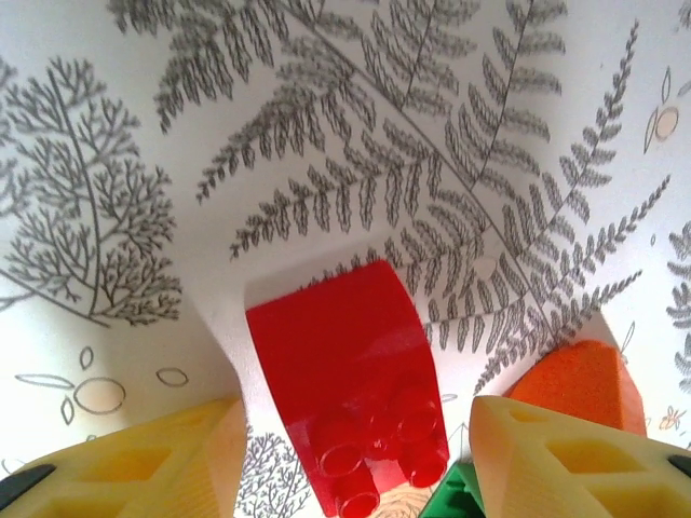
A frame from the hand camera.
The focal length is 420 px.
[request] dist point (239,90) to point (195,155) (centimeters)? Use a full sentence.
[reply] Point (239,90) and point (195,155) are 1.3 cm apart.
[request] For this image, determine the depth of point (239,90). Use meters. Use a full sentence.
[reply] The range from the camera to point (239,90) is 0.070 m.
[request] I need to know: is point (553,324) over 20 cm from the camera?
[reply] Nope.
